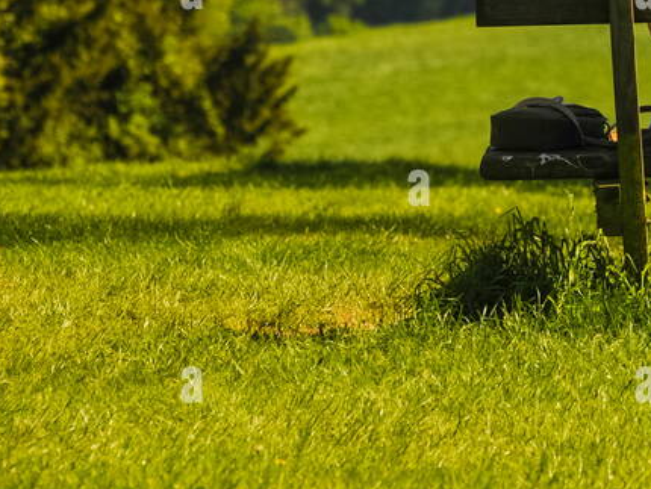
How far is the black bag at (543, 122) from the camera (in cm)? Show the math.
Endpoints: (490, 125), (609, 125)
True size ≈ 33.6 cm
Size in the image = 609 - 490 = 119 px
Focal length ≈ 5270 px
Depth = focal length · true size / size in the image = 5270 · 33.6 / 119 = 1488.0 cm
